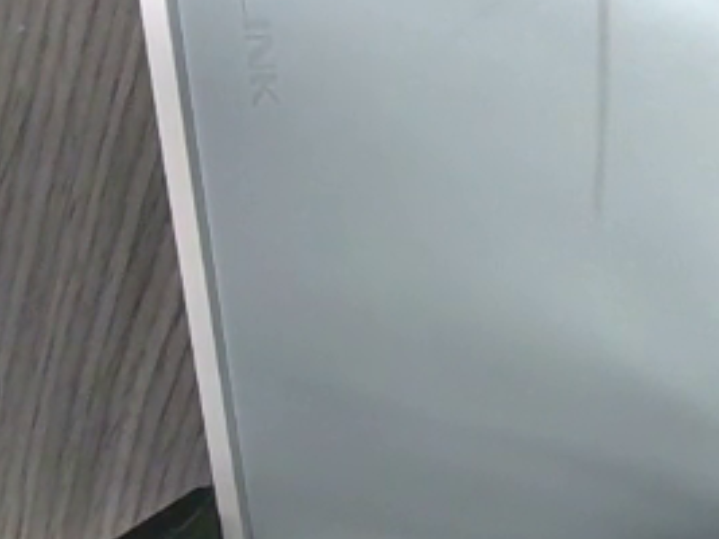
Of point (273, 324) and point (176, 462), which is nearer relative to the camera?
point (273, 324)

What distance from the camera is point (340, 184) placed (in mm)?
119

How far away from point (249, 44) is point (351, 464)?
0.046m

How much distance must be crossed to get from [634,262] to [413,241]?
0.076 feet

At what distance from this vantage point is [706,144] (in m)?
0.115

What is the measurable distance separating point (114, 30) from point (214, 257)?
0.105 ft

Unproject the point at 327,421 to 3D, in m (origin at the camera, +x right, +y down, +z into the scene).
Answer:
(-0.003, 0.017, 0.128)

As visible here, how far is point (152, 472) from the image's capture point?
0.158m

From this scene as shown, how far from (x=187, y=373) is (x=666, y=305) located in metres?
0.063

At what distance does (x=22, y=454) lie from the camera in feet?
0.517

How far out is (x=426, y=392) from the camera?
126 mm

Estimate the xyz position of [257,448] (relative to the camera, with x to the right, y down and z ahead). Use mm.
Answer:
(-11, 20, 129)

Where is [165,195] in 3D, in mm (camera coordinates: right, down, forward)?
(-22, -8, 144)

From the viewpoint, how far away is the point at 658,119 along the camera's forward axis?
0.114m

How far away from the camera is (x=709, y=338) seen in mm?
122

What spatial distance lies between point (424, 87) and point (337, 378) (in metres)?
0.032

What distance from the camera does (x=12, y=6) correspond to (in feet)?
0.451

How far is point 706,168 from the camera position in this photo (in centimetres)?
11.6
